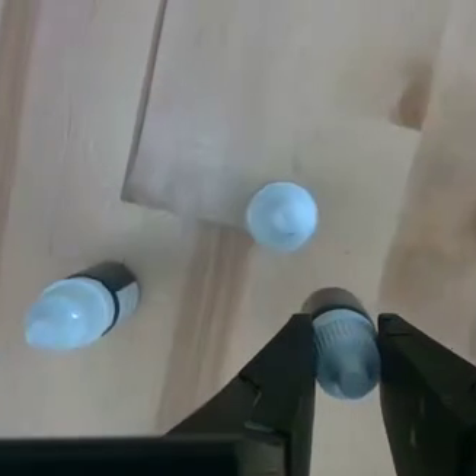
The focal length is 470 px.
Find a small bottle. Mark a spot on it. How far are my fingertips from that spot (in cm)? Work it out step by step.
Where the fingertips would meet: pixel (353, 341), depth: about 10.9 cm
Small bottle: pixel (86, 303), depth: about 11.5 cm
Forward = object depth - fingertip depth = 11.5 - 10.9 = 0.6 cm
Right of the fingertips: about -6.5 cm
Down from the fingertips: about -0.8 cm
Distance = sqrt(forward^2 + right^2 + down^2) = sqrt(0.6^2 + (-6.5)^2 + (-0.8)^2) = 6.6 cm
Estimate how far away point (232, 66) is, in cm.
14.5
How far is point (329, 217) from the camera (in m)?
0.15
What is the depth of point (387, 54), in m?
0.15
